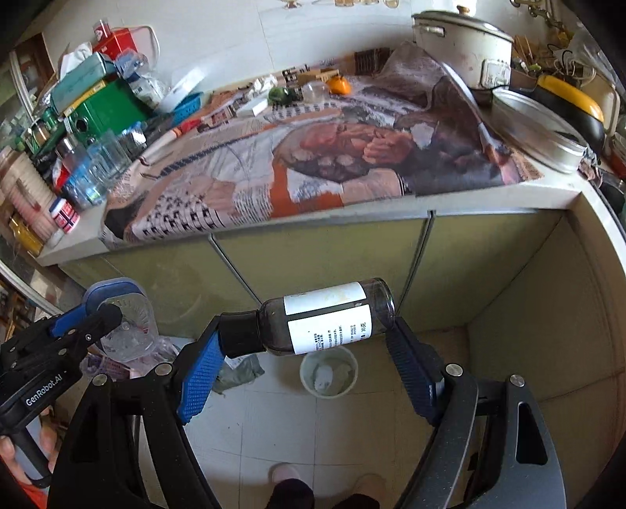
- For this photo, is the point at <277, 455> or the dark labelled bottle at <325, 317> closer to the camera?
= dark labelled bottle at <325, 317>
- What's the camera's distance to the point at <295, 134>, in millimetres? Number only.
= 341
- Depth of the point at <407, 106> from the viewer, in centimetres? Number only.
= 35.8
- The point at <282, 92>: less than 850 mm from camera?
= yep
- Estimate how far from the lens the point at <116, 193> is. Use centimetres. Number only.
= 34.0
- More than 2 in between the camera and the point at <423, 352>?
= yep
